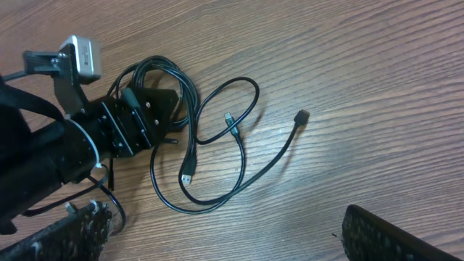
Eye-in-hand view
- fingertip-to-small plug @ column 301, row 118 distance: 23 cm.
